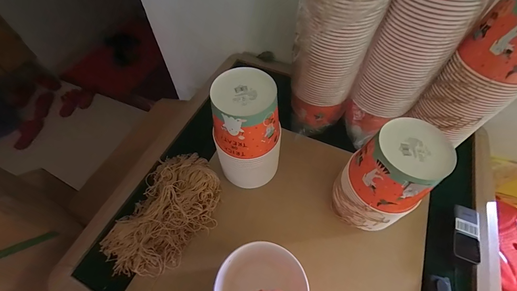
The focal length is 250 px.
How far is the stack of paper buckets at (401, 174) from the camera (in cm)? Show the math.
Edges: (344, 220), (438, 128)
True span ≈ 28.5 cm
Span in the image = √((438 − 344)² + (220 − 128)²) = 132 px
Distance = focal length × true span / span in the image = 250 × 28.5 / 132 = 54.0 cm
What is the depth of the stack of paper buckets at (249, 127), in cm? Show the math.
Edges: (241, 67), (251, 188)
True span ≈ 28.7 cm
Span in the image = √((251 − 241)² + (188 − 67)²) = 121 px
Distance = focal length × true span / span in the image = 250 × 28.7 / 121 = 59.3 cm
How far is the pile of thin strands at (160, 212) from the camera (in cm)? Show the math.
Edges: (210, 167), (114, 274)
True span ≈ 35.9 cm
Span in the image = √((210 − 114)² + (274 − 167)²) = 144 px
Distance = focal length × true span / span in the image = 250 × 35.9 / 144 = 62.3 cm
